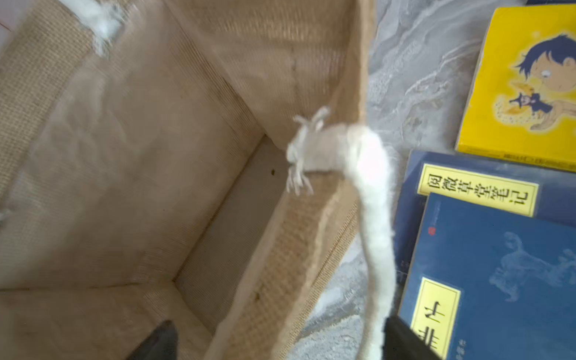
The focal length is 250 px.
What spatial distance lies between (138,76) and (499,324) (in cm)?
32.7

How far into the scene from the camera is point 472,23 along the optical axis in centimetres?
30.0

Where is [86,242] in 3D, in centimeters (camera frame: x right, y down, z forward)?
(-16.8, 4.9, 20.0)

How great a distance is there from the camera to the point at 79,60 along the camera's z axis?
145mm

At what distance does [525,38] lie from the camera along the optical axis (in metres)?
0.252

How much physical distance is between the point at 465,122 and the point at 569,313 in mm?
165

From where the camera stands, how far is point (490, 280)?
0.211 m

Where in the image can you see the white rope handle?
(373, 229)

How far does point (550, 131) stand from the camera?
22.8 centimetres

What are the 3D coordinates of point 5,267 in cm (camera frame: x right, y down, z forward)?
(-18.7, 5.5, 15.6)

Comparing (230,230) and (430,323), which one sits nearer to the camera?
(430,323)

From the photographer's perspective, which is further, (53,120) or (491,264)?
(491,264)

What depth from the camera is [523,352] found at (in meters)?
0.191

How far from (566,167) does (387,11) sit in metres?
0.252

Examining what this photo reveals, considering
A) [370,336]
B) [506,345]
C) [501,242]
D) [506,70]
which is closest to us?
[370,336]

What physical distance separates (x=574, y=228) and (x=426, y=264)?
0.113 m

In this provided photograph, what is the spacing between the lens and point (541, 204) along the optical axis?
22.1 cm

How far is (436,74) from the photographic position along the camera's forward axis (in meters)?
0.297
